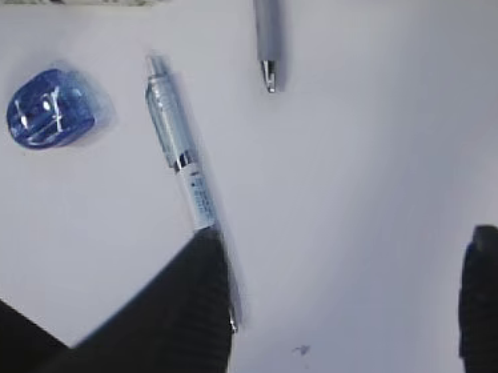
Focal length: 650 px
hand lined up w/ the blue pen at [184, 168] to within 0.049 m? Write 1 for yes and 0 for no.
0
Advance the TCP 0.09 m along its approach direction: would it remain short of the blue pen at [184, 168]? Write 1 for yes and 0 for no.
1
